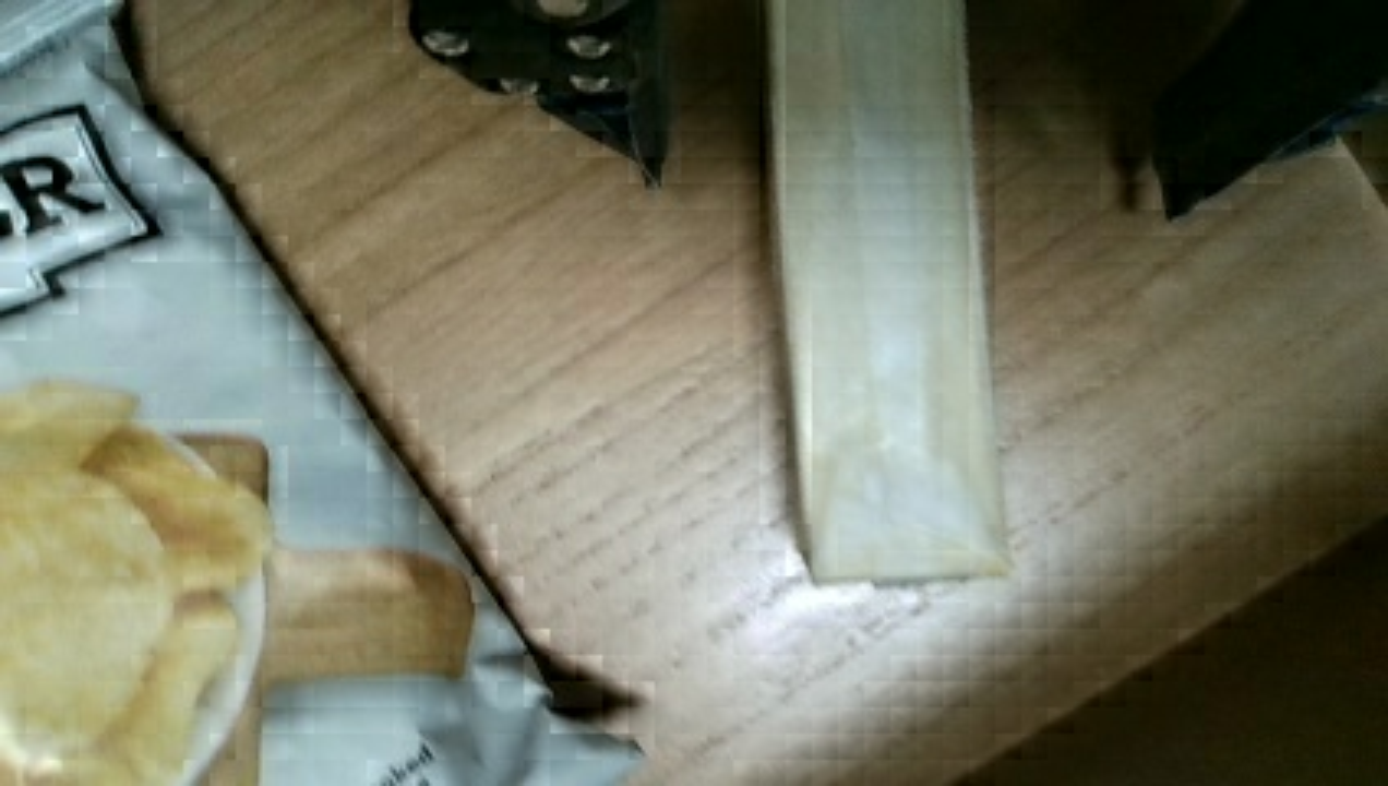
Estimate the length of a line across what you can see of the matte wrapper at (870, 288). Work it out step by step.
Actual span ≈ 3.1 cm
Opposite edges: (780, 296), (982, 280)
Span in the image = √((982 - 780)² + (296 - 280)²) = 203 px
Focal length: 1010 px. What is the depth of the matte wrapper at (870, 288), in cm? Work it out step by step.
Distance = focal length · actual span / span in the image = 1010 · 3.1 / 203 = 15.4 cm
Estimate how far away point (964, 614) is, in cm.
18.8
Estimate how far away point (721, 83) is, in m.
0.189
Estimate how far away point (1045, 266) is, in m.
0.186
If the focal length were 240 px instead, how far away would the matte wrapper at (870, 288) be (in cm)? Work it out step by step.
Distance = focal length · actual span / span in the image = 240 · 3.1 / 203 = 3.7 cm
